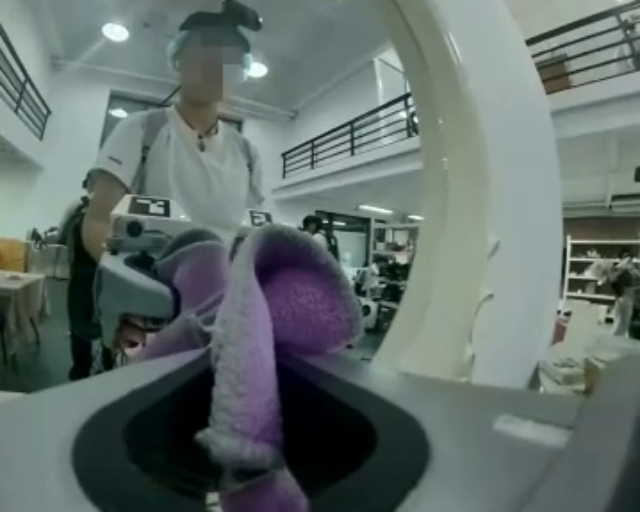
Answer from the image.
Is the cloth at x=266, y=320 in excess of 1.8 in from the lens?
Yes
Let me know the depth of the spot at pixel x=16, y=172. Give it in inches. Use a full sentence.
The spot at pixel x=16, y=172 appears at a camera distance of 113.9 in.
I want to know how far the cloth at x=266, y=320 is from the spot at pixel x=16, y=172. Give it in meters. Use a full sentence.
In the real scene, the cloth at x=266, y=320 and the spot at pixel x=16, y=172 are separated by 6.560 m, point to point.
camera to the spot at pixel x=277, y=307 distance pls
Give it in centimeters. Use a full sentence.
The spot at pixel x=277, y=307 lies at roughly 10.6 cm from the camera.
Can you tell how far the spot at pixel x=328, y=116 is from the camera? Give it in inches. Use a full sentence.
Looking through the camera, the spot at pixel x=328, y=116 is about 229.4 in away.
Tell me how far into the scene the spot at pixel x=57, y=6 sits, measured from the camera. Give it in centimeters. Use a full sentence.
From the viewpoint of this photo, the spot at pixel x=57, y=6 is 183.0 cm away.
